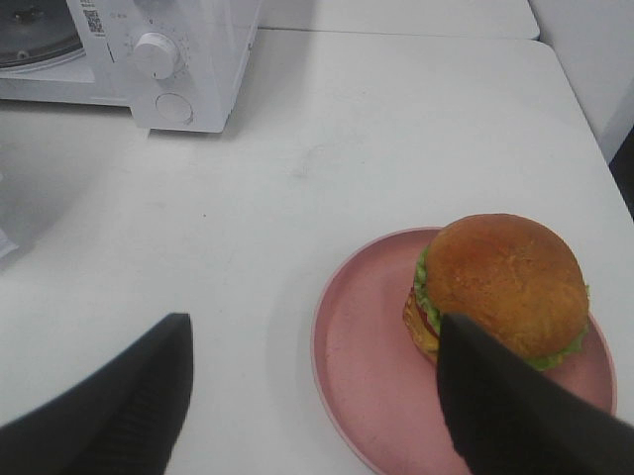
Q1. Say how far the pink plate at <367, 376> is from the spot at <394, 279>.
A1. around 8.7cm

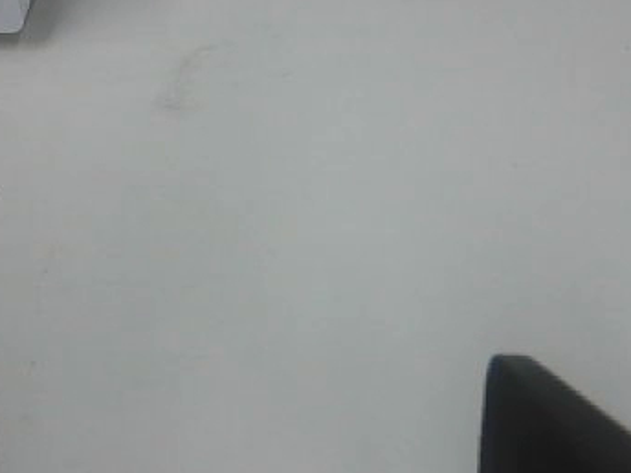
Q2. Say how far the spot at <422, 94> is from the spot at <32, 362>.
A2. around 25.4cm

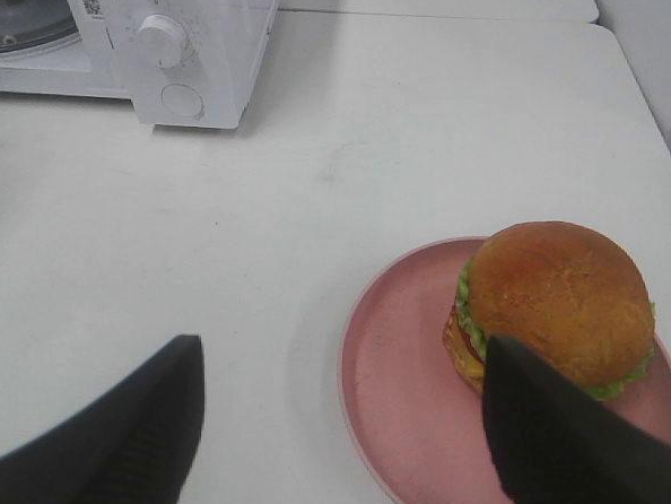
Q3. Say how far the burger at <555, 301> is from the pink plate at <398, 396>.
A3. around 12.0cm

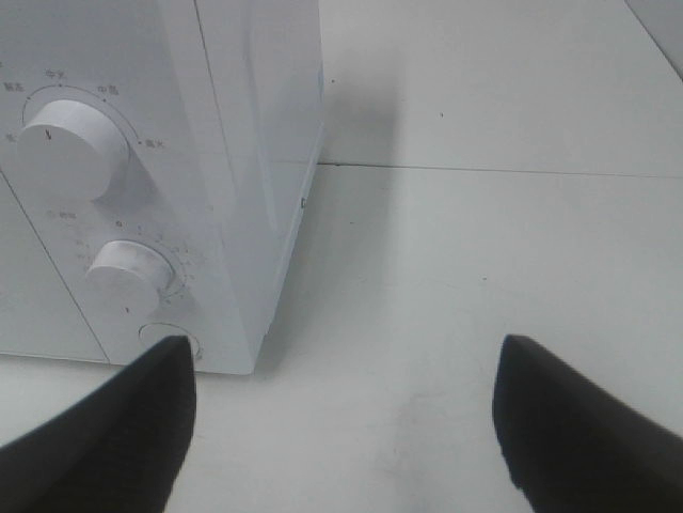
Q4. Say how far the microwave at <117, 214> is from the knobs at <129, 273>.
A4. around 2.7cm

